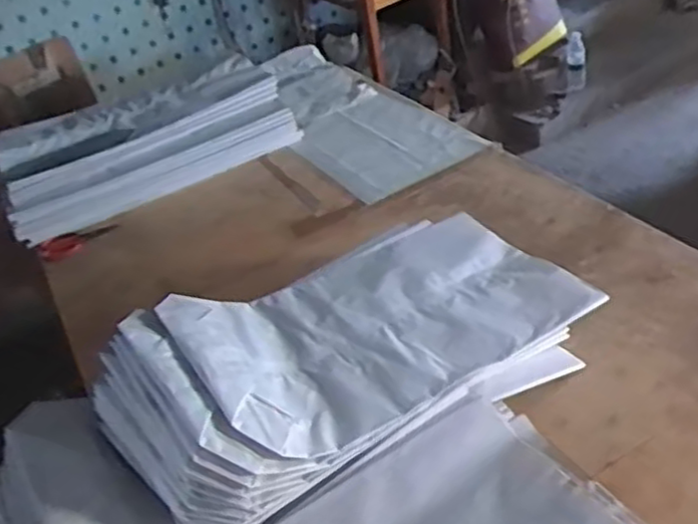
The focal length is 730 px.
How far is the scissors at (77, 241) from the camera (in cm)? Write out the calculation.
Edge pixels: (39, 256), (116, 224)
Actual size across the line of sight: about 20.3 cm
Size in pixels = sqrt((116 - 39)^2 + (256 - 224)^2) = 83 px
Depth = focal length * actual size / size in pixels = 730 * 20.3 / 83 = 178.5 cm
